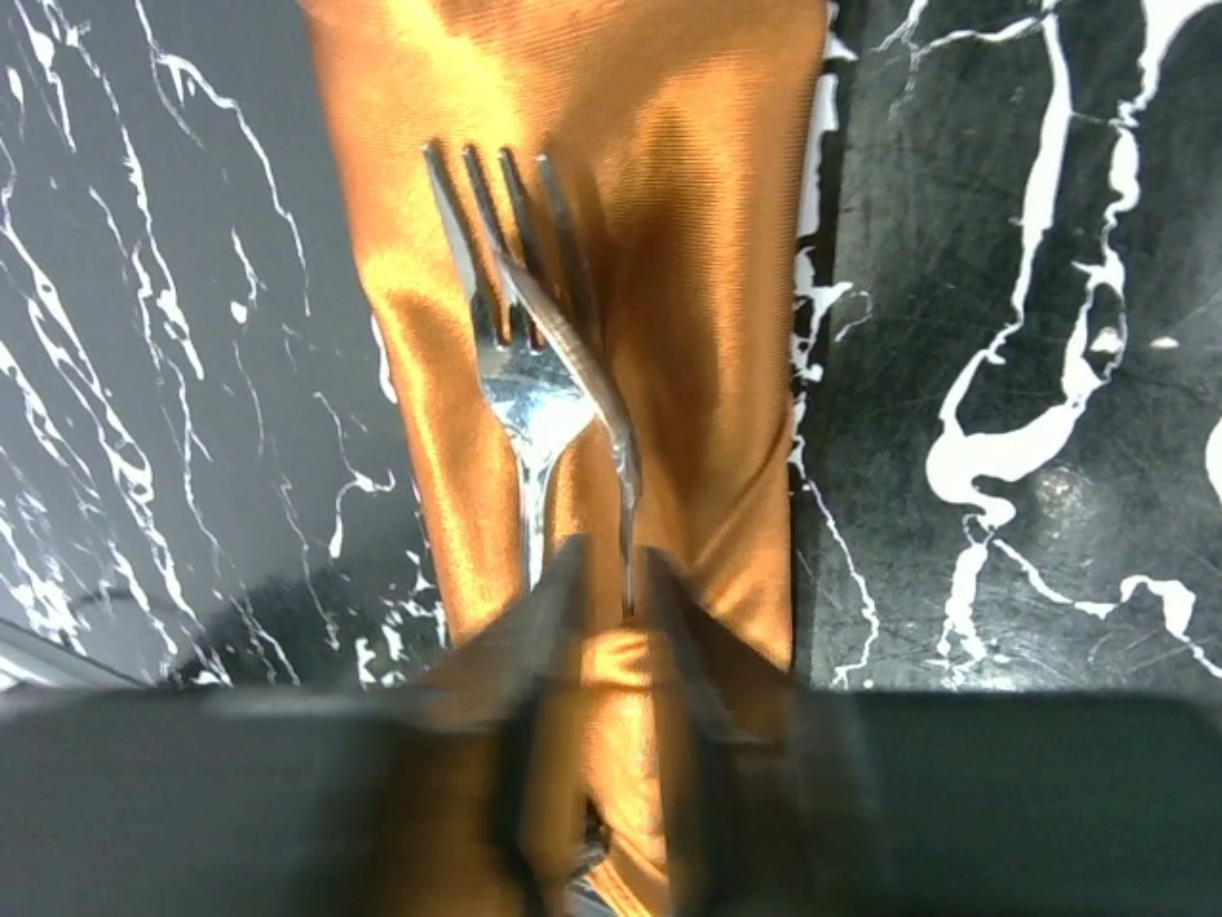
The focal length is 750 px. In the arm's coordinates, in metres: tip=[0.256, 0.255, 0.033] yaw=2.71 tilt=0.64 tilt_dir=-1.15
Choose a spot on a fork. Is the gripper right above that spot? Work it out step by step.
Fork: pixel (545, 392)
Going straight down, the gripper lands at: (631, 542)
Gap right in the image ≈ -0.015 m
Gap up in the image ≈ 0.033 m
Image right, in the arm's axes = (cos(yaw), sin(yaw)) = (cos(2.71), sin(2.71)) = (-0.908, 0.418)
Image up, in the arm's axes = (-sin(yaw), cos(yaw)) = (-0.418, -0.908)
Move = gap right × image right + gap up × image up = -0.015 × (-0.908, 0.418) + 0.033 × (-0.418, -0.908) = (0.000, -0.036) m
Goal = tip + move = (0.256, 0.255) + (0.000, -0.036) = (0.256, 0.219) m
Distance to move = √(0.000² + (-0.036)²) = 0.036 m
Lined up (within 0.02 m)? 0.036 ≥ 0.02, so no
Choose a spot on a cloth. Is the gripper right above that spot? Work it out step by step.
Cloth: pixel (669, 106)
Going straight down, the gripper lands at: (631, 542)
Gap right in the image ≈ 0.009 m
Gap up in the image ≈ 0.082 m
Image right, in the arm's axes = (cos(yaw), sin(yaw)) = (cos(2.71), sin(2.71)) = (-0.908, 0.418)
Image up, in the arm's axes = (-sin(yaw), cos(yaw)) = (-0.418, -0.908)
Move = gap right × image right + gap up × image up = 0.009 × (-0.908, 0.418) + 0.082 × (-0.418, -0.908) = (-0.042, -0.071) m
Goal = tip + move = (0.256, 0.255) + (-0.042, -0.071) = (0.214, 0.184) m
Distance to move = √((-0.042)² + (-0.071)²) = 0.082 m
Lined up (within 0.02 m)? 0.082 ≥ 0.02, so no
